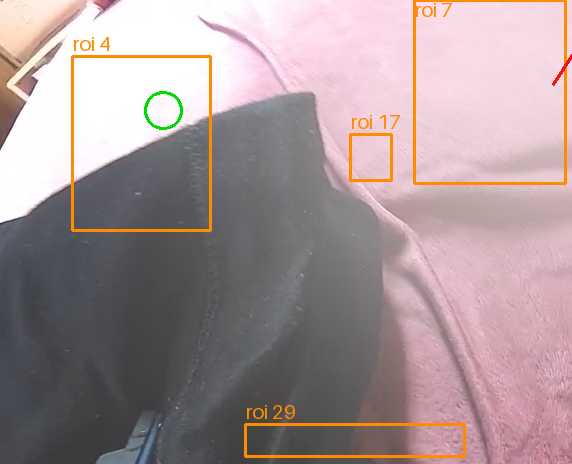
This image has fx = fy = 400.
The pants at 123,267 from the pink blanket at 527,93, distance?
Straight line: 18.6 centimetres.
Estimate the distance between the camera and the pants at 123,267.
Estimated at 10.6 centimetres.
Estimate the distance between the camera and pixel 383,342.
13.6 centimetres from the camera.
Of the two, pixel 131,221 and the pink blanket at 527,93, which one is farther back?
The pink blanket at 527,93 sits farther back.
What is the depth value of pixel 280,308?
Estimated at 9.2 centimetres.
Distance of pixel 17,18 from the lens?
Around 132.6 centimetres.
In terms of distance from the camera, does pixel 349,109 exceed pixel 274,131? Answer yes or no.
Yes
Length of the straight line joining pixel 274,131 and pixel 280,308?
That's roughly 4.6 centimetres.
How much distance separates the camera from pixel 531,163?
The camera is 13.9 centimetres from pixel 531,163.
